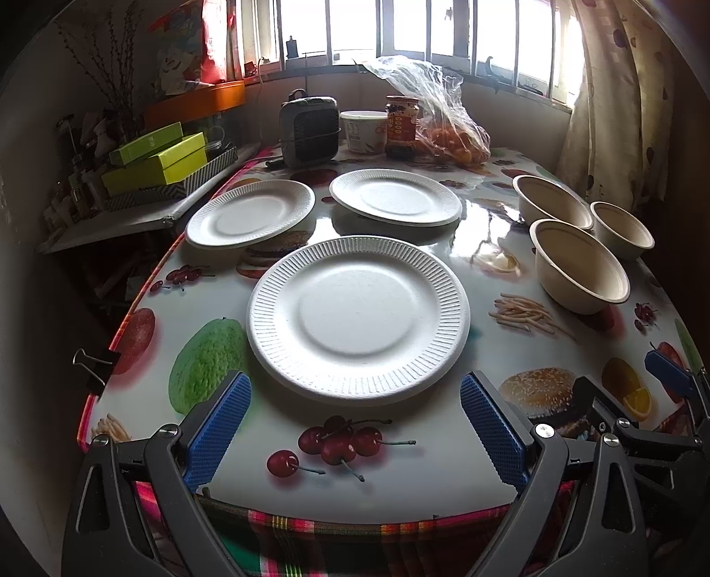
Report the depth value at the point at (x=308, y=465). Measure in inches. As far as I can tell, the point at (x=308, y=465) is 5.3 inches from the camera.
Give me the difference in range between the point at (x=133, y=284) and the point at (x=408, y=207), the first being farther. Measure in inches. Relative to the point at (x=408, y=207), the point at (x=133, y=284) is further back by 10.2 inches.
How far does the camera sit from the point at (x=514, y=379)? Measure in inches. Along the camera's viewing axis, the point at (x=514, y=379) is 6.6 inches out.
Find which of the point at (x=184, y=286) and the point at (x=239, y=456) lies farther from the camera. Between the point at (x=184, y=286) and the point at (x=239, y=456), the one lying at greater depth is the point at (x=184, y=286).
